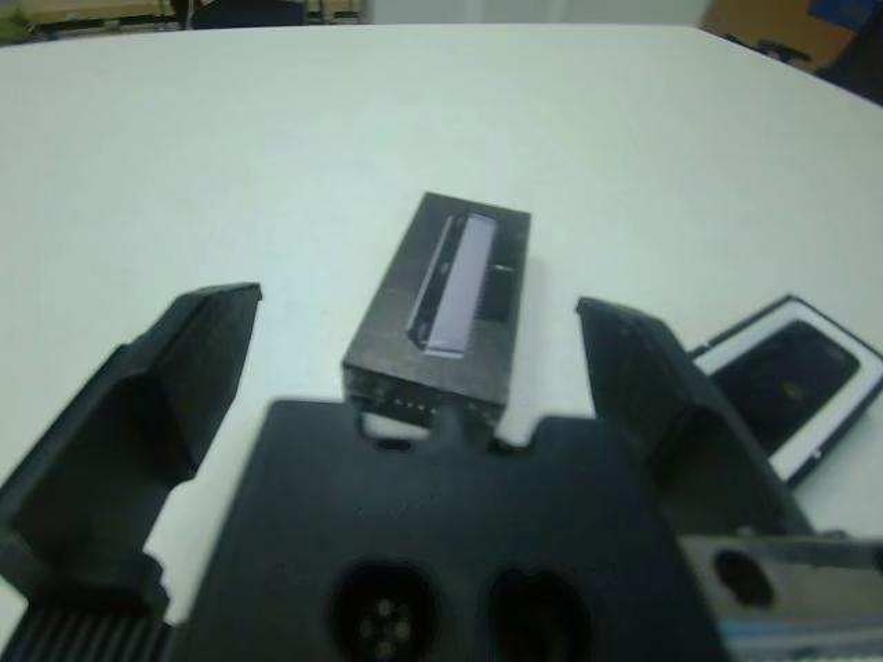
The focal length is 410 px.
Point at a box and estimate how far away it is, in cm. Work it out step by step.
Position in the image: (433, 344)
Endpoints: (375, 298), (516, 328)
Apparent size = √((516 − 375)² + (328 − 298)²) = 144 px
Physical size ≈ 5.2 cm
Depth = focal length × physical size ÷ apparent size = 410 × 5.2 ÷ 144 = 14.8 cm
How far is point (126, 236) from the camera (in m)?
0.202
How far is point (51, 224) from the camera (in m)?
0.204
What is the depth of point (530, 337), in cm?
18.2
